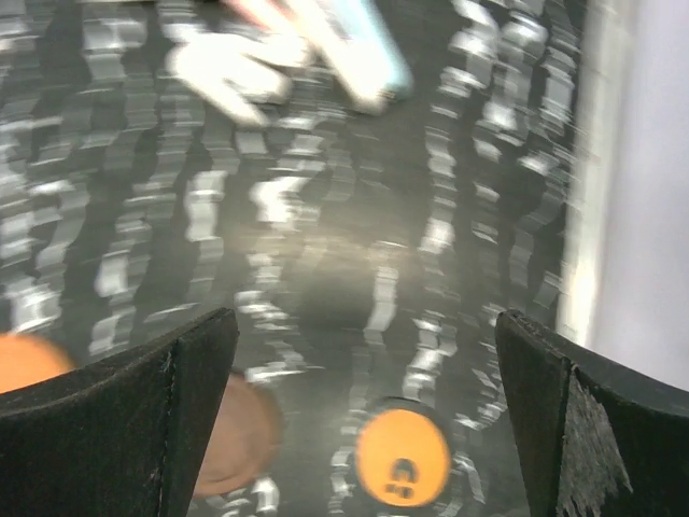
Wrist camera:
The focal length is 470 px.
what depth is the orange coaster at (8,361) at approx. 12.5 in
How far does the orange coaster at (8,361) sit to either side of the jaws? left 10.0 in
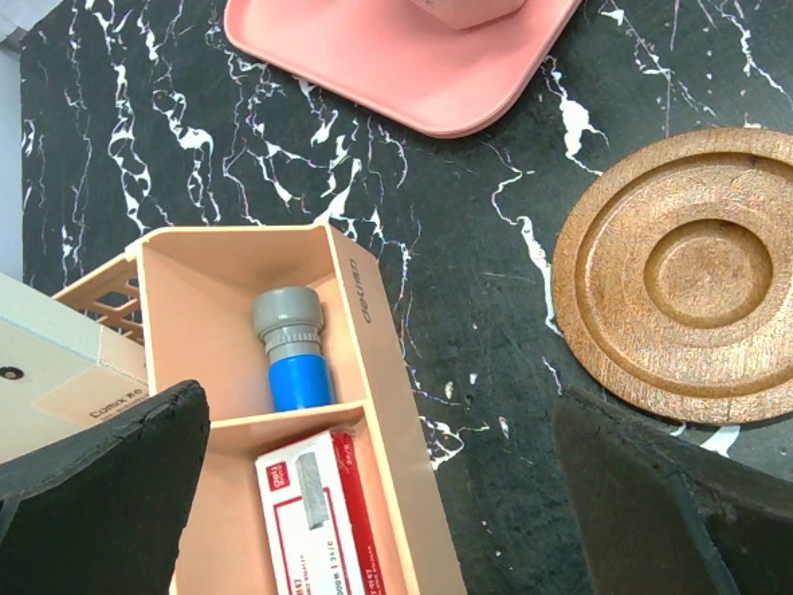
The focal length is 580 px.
what depth is the blue tube at (297,372) at approx. 10.1 in
How far does the orange-brown coaster at (727,267) sit to either side of the jaws? right 4.9 in
